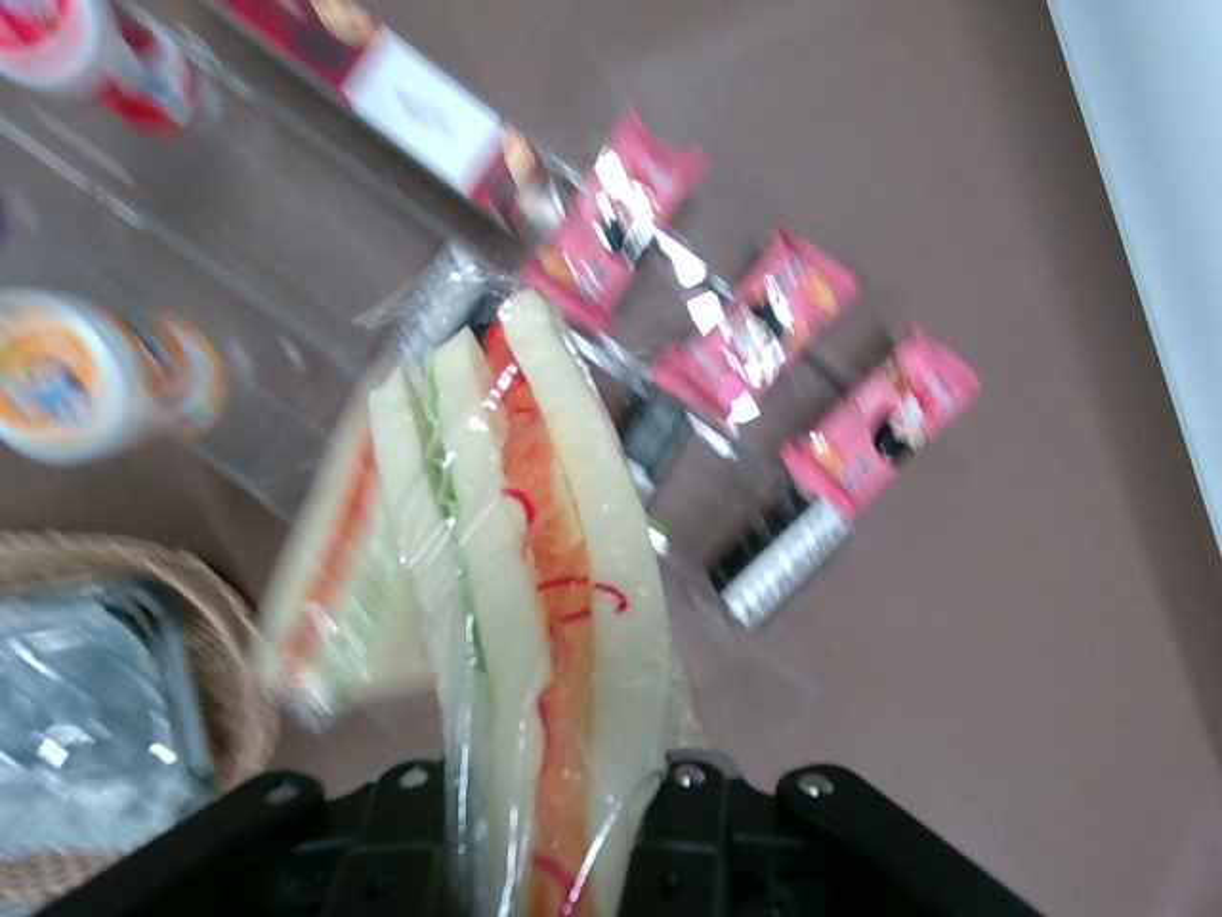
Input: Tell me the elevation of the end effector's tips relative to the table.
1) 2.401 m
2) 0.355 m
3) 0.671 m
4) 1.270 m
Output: 2
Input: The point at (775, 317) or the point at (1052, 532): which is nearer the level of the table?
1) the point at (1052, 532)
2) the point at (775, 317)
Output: 1
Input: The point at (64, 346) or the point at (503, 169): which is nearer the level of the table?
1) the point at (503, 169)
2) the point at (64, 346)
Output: 1
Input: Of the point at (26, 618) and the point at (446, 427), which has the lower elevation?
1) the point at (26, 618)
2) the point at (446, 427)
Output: 1
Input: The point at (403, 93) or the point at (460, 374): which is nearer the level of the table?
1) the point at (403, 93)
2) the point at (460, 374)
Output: 1
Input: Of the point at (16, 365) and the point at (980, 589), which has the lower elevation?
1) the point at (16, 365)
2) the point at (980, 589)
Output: 2
